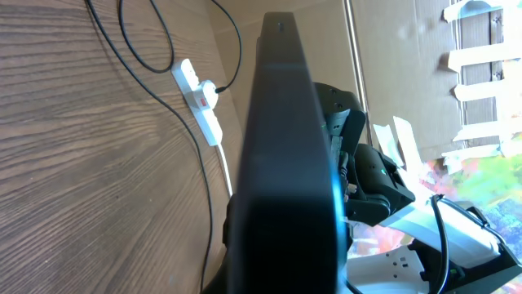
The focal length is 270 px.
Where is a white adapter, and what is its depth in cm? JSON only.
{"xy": [200, 94], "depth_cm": 54.4}
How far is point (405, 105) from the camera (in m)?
0.873
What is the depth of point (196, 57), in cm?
68.1
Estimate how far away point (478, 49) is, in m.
0.800
